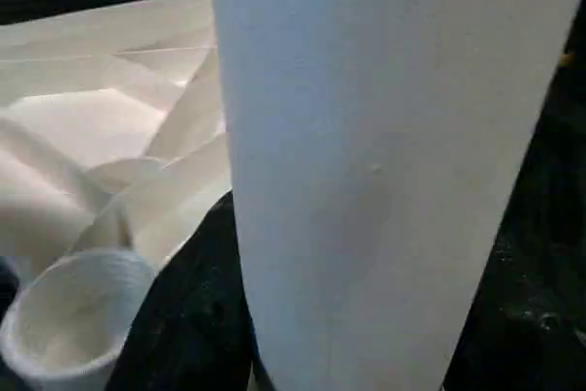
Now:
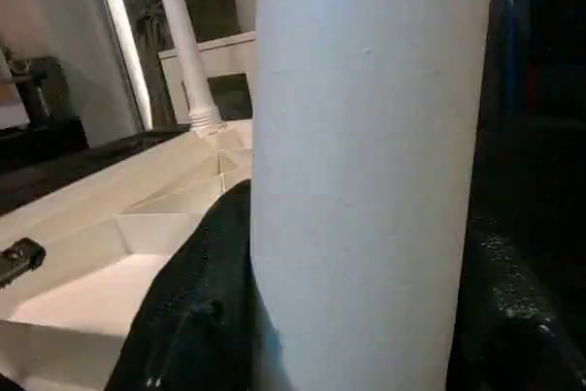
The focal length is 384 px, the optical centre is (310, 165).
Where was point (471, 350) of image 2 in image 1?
on the gripper
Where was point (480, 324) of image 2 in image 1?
on the gripper
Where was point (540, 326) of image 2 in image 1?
on the gripper
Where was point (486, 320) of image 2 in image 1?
on the gripper
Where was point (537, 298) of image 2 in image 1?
on the gripper
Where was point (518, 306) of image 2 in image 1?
on the gripper
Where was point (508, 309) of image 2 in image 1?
on the gripper
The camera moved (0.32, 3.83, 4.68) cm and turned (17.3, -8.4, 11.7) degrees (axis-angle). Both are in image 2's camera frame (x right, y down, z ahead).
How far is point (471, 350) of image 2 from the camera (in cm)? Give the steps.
Match in image 1: it moves with the camera, so can't triangulate
Estimated depth ≈ 7.0 cm
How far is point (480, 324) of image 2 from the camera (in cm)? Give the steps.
Match in image 1: it moves with the camera, so can't triangulate
Estimated depth ≈ 6.8 cm
